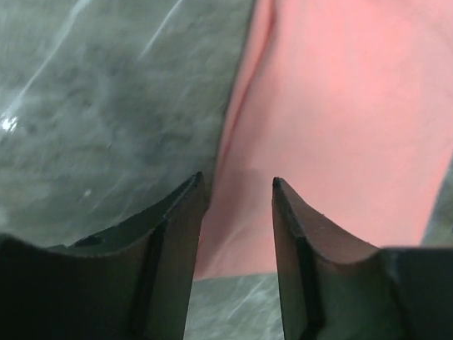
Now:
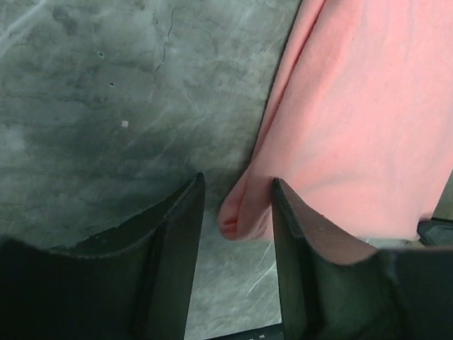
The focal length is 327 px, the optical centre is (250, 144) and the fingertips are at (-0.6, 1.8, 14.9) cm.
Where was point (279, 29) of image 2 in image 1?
[219, 96]
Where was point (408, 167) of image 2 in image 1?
[382, 194]
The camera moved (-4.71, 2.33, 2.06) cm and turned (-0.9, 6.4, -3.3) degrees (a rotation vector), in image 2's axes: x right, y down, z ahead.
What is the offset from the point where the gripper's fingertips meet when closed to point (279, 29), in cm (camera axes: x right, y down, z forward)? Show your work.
Same point in image 1: (219, 96)
Lens distortion: small
With the camera's turn undone = (219, 96) rotated by (0.9, -6.4, 3.3) degrees = (185, 87)
Shift in x = 185 - 279 = -94 px
Pixels from centre = 185 - 250 = -65 px
Depth = (focal length * move right - pixels from centre * move ahead) / shift = (327 * (-4.71) - (-65) * 2.06) / (-94) = (-1540.17 - (-133.9)) / (-94) = -1406.27 / (-94) = 15.0 cm
Right of the camera = (x - centre x) * depth / focal length = (279 - 250) * 15.0 / 327 = 1.3 cm
Down from the camera = (y - centre y) * depth / focal length = (29 - 144) * 15.0 / 327 = -5.3 cm
Offset = (right, down, depth) - fingertips = (1.3, -5.3, 15.0) - (-0.6, 1.8, 14.9) = (1.9, -7.1, 0.1) cm
Between the fingers? no
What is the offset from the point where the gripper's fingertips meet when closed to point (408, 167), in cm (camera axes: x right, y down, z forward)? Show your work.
Same point in image 1: (382, 194)
Lens distortion: small
With the camera's turn undone = (382, 194) rotated by (0.9, -6.4, 3.3) degrees = (338, 193)
Shift in x = 338 - 408 = -70 px
Pixels from centre = 338 - 250 = 88 px
Depth = (focal length * move right - pixels from centre * move ahead) / shift = (327 * (-4.71) - 88 * 2.06) / (-70) = (-1540.17 - 181.28) / (-70) = -1721.45 / (-70) = 24.6 cm
Right of the camera = (x - centre x) * depth / focal length = (408 - 250) * 24.6 / 327 = 11.9 cm
Down from the camera = (y - centre y) * depth / focal length = (167 - 144) * 24.6 / 327 = 1.7 cm
Offset = (right, down, depth) - fingertips = (11.9, 1.7, 24.6) - (-0.6, 1.8, 14.9) = (12.5, -0.1, 9.7) cm
Between the fingers? no
